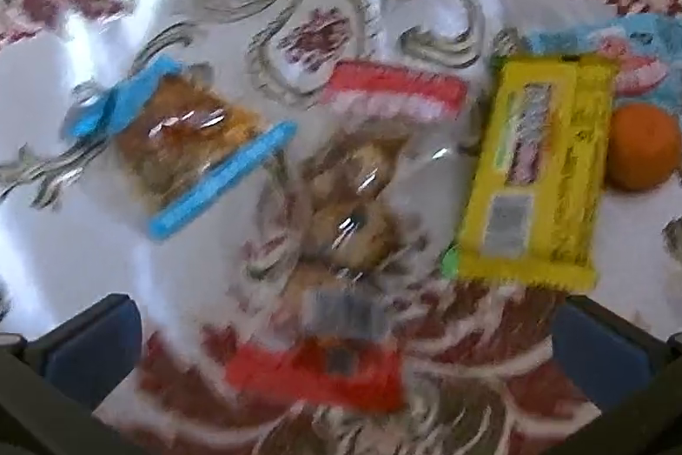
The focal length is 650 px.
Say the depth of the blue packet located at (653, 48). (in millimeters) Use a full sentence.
The blue packet located at (653, 48) appears at a camera distance of 284 millimetres.
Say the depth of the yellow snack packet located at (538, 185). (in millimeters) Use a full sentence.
The yellow snack packet located at (538, 185) appears at a camera distance of 235 millimetres.
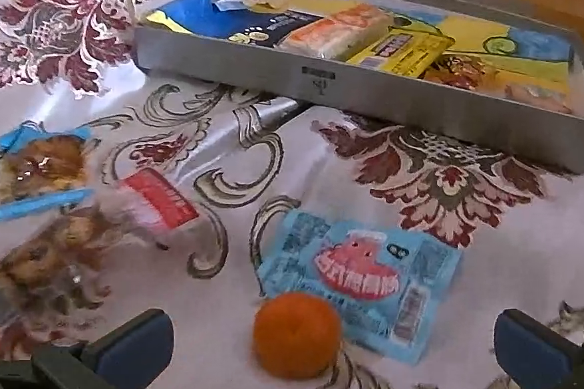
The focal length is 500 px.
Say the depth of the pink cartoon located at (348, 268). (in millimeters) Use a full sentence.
The pink cartoon located at (348, 268) appears at a camera distance of 236 millimetres.
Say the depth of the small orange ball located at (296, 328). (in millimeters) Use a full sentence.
The small orange ball located at (296, 328) appears at a camera distance of 196 millimetres.
